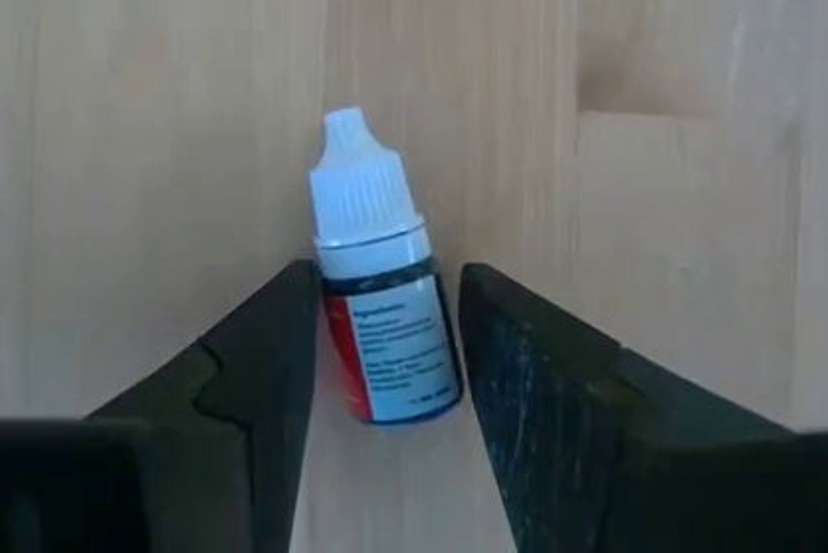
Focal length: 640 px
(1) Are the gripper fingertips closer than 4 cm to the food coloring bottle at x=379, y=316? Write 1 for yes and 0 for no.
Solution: 1
